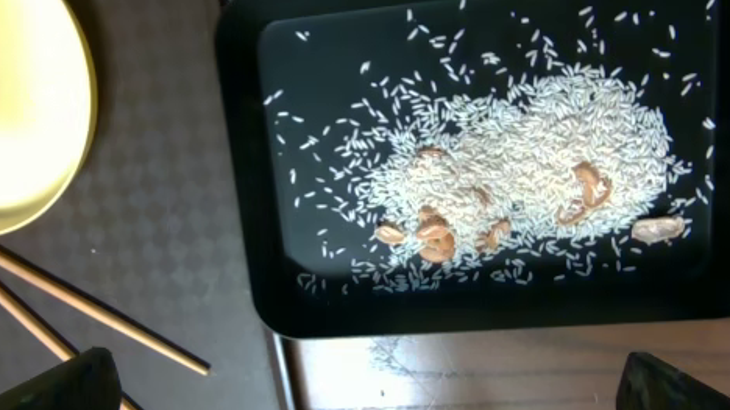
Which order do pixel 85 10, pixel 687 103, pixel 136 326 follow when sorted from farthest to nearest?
pixel 136 326, pixel 85 10, pixel 687 103

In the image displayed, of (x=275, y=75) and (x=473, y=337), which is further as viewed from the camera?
(x=473, y=337)

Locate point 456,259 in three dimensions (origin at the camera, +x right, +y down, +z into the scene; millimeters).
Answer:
(55, 33, 304)

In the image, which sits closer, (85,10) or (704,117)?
(704,117)

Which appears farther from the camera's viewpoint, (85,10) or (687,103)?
(85,10)

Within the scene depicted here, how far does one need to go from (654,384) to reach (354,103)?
23.2cm

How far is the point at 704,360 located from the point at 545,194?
0.146 m

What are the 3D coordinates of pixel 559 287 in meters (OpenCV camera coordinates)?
(0.116, 0.049, 0.301)

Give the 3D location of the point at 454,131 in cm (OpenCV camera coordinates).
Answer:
(5.1, -4.2, 28.9)

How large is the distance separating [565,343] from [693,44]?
18.4 centimetres

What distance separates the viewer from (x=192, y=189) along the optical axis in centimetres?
31.2

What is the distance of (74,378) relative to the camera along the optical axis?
0.082 m

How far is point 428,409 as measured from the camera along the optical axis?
1.082 ft

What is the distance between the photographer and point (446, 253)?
11.95 inches

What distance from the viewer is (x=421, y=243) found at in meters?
0.304

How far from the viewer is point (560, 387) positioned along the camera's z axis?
31.8cm

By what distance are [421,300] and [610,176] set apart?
0.130m

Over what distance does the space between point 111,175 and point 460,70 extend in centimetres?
22.2

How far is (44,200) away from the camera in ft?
1.034

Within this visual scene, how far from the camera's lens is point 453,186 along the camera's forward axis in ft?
0.966

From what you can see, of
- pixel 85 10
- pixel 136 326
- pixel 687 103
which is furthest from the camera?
pixel 136 326

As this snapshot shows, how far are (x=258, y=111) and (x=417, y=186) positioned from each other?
4.06 inches

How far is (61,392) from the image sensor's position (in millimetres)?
78
